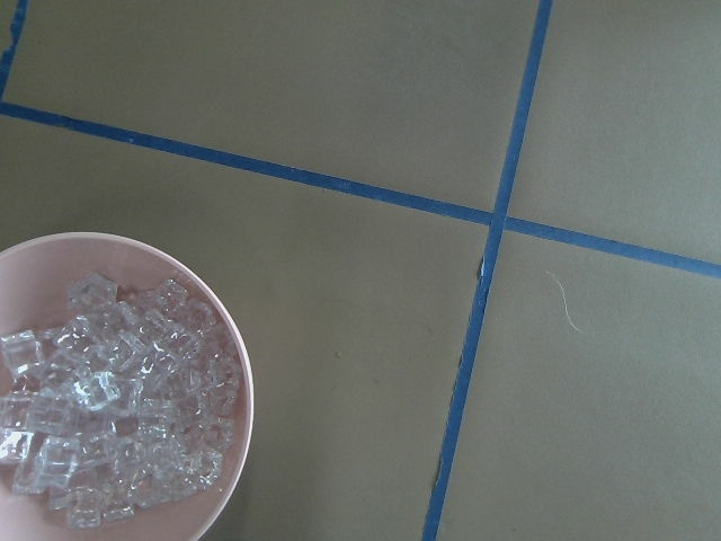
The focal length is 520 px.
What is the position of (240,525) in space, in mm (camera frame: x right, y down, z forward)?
(-90, 190, 385)

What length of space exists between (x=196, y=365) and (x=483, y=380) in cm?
20.8

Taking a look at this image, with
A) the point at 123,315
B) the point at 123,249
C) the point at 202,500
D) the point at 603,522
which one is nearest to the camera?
the point at 123,249

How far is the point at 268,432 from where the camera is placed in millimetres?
389

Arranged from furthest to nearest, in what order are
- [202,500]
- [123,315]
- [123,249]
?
[123,315] > [202,500] > [123,249]

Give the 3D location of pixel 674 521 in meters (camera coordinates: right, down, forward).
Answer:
(0.232, 0.188, 0.385)

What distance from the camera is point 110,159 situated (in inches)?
15.91

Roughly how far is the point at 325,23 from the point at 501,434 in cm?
34.6

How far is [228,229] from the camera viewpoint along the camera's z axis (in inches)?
15.75

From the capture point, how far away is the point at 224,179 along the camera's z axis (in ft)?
1.322

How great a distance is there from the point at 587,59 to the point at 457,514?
36.4cm

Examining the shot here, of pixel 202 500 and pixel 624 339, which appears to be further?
pixel 624 339

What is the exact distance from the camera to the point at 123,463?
34.8 centimetres

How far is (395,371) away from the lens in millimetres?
393

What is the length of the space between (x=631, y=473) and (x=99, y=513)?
378mm

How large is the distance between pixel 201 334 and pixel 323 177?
0.486ft

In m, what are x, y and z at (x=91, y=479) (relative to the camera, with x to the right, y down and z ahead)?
(-0.180, 0.141, 0.347)

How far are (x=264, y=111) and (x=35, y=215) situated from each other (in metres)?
0.194

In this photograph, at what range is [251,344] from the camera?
394mm

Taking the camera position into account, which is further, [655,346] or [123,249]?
[655,346]

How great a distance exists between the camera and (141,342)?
1.150 feet

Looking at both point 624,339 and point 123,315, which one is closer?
point 123,315

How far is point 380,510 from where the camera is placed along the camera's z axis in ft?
1.266
